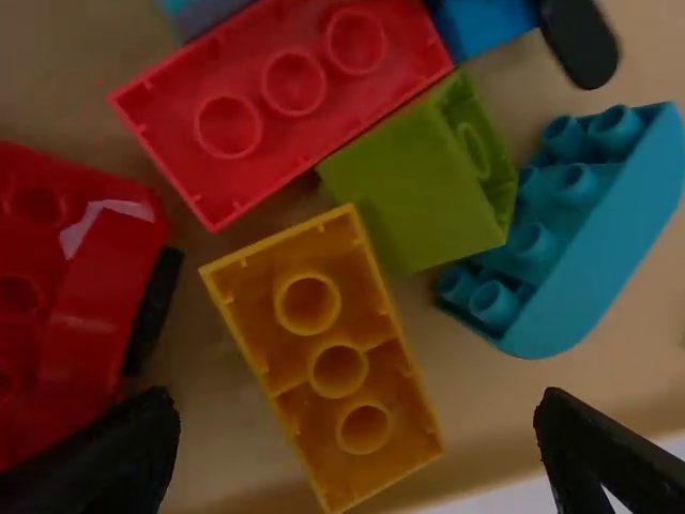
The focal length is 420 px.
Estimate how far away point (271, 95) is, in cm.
8.5
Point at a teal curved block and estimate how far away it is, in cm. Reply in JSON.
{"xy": [567, 225], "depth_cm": 9.0}
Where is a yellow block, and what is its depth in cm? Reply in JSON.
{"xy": [337, 369], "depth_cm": 9.2}
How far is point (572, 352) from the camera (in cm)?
13.4
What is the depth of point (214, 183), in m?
0.085
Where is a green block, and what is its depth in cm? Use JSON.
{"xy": [423, 182], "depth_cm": 8.2}
